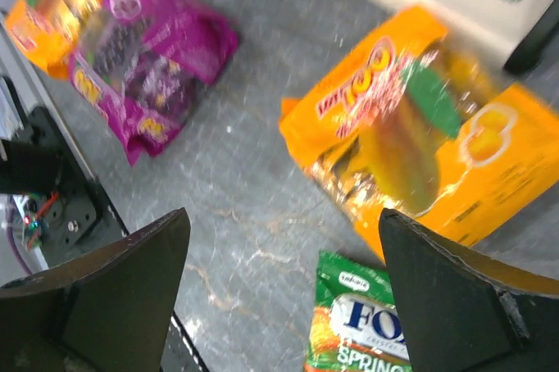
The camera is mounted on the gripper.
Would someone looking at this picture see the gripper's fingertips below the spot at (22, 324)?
No.

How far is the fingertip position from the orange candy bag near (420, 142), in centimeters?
Something like 10.8 centimeters.

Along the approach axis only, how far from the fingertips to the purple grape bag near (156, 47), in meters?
Still 0.201 meters.

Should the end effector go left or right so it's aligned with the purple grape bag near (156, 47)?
My answer: left.

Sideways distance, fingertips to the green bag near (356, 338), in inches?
2.0 inches right, roughly.

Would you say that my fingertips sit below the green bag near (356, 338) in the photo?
No.

